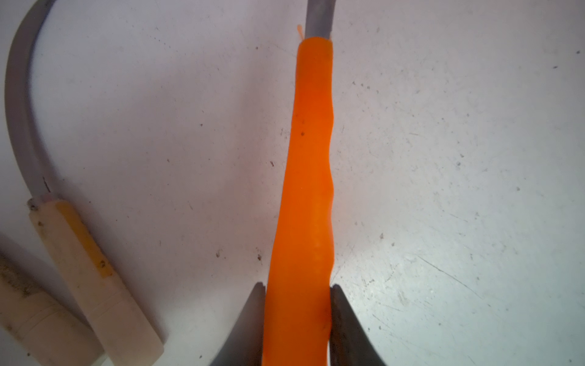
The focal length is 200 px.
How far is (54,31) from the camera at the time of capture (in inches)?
6.47

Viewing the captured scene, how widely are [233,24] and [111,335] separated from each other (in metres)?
0.22

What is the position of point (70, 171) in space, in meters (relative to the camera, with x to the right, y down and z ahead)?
(-0.172, -0.006, 0.157)

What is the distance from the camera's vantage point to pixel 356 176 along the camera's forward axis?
149 mm

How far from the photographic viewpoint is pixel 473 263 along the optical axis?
0.14 m

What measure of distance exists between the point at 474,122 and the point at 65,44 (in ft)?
1.05

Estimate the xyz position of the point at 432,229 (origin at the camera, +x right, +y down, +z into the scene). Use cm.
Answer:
(9.8, 3.3, 14.5)

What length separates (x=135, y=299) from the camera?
0.15 metres

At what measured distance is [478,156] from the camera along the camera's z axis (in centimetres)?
14.7

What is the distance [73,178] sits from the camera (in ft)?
0.51

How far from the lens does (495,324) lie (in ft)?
0.46

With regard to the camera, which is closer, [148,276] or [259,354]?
[259,354]

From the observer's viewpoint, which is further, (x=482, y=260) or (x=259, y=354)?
(x=482, y=260)

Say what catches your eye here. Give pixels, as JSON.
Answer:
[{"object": "orange-handled sickle", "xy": [312, 159]}]

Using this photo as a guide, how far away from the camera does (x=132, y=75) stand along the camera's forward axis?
16.0 cm

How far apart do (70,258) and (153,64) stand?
0.461 feet

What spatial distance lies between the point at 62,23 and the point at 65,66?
0.112 ft
